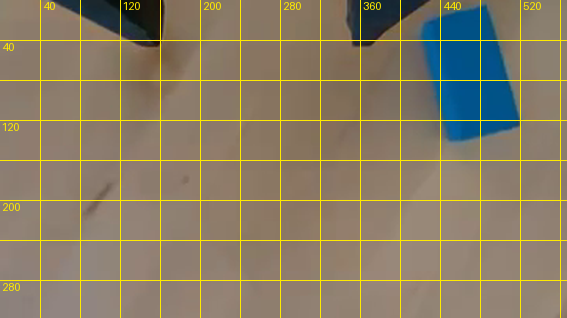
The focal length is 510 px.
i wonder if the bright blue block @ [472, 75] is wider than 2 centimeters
Yep
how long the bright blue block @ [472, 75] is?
6.1 centimeters
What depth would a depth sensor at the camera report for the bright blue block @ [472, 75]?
24.3 centimeters
